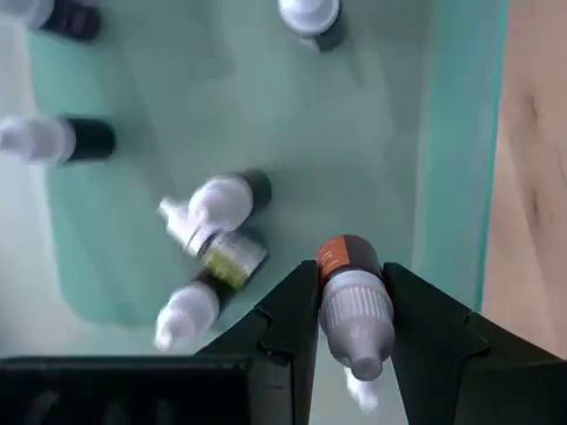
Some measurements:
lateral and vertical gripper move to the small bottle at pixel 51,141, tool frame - 10.9 centimeters left, 3.4 centimeters up
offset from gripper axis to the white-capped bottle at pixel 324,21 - 1.0 centimeters left, 7.4 centimeters up
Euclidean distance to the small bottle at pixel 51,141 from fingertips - 12.1 centimeters
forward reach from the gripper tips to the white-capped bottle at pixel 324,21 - 5.6 centimeters
